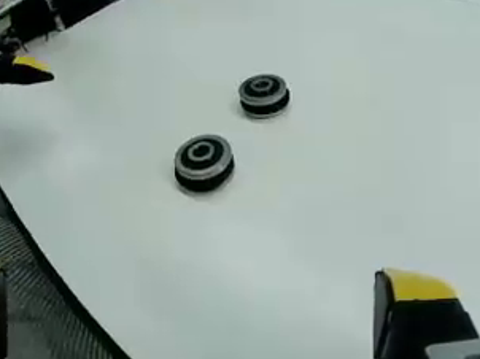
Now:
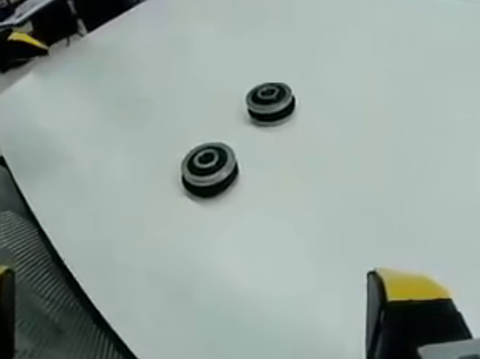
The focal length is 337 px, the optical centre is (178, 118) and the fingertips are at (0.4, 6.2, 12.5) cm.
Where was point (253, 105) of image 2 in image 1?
[246, 97]
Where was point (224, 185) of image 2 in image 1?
[220, 179]
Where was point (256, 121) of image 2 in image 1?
[250, 113]
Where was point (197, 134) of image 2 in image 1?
[190, 125]
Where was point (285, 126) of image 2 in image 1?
[279, 118]
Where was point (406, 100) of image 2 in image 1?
[399, 93]
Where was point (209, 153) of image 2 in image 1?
[203, 145]
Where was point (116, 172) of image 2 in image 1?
[104, 167]
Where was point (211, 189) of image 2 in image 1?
[206, 183]
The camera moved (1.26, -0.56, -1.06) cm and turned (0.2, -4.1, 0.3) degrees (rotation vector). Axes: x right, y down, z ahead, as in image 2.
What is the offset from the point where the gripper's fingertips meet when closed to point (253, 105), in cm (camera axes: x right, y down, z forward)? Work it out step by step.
Same point in image 1: (246, 97)
Lens distortion: small
Without the rotation = (246, 97) rotated by (-0.2, 4.1, -0.3) degrees = (271, 97)
Parallax in x = 271 - 253 = 18 px
Pixels from centre = 271 - 178 = 93 px
Depth = (focal length × move right - pixels from centre × move ahead) / parallax = (337 × 1.26 - 93 × (-1.06)) / 18 = (424.62 - (-98.58)) / 18 = 523.2 / 18 = 29.1 cm
Right of the camera = (x - centre x) × depth / focal length = (253 - 178) × 29.1 / 337 = 6.5 cm
Down from the camera = (y - centre y) × depth / focal length = (105 - 118) × 29.1 / 337 = -1.1 cm
From the fingertips = (right, down, depth) - fingertips = (6.5, -1.1, 29.1) - (0.4, 6.2, 12.5) = (6.1, -7.3, 16.6) cm
If I closed now, would that point be between the fingertips? no
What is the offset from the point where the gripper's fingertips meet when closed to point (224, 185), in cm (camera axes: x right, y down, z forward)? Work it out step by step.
Same point in image 1: (220, 179)
Lens distortion: small
Without the rotation = (220, 179) rotated by (-0.2, 4.1, -0.3) degrees = (245, 181)
Parallax in x = 245 - 224 = 21 px
Pixels from centre = 245 - 178 = 67 px
Depth = (focal length × move right - pixels from centre × move ahead) / parallax = (337 × 1.26 - 67 × (-1.06)) / 21 = (424.62 - (-71.02)) / 21 = 495.64 / 21 = 23.6 cm
Right of the camera = (x - centre x) × depth / focal length = (224 - 178) × 23.6 / 337 = 3.2 cm
Down from the camera = (y - centre y) × depth / focal length = (185 - 118) × 23.6 / 337 = 4.7 cm
From the fingertips = (right, down, depth) - fingertips = (3.2, 4.7, 23.6) - (0.4, 6.2, 12.5) = (2.8, -1.5, 11.1) cm
If I closed now, would that point be between the fingertips? no
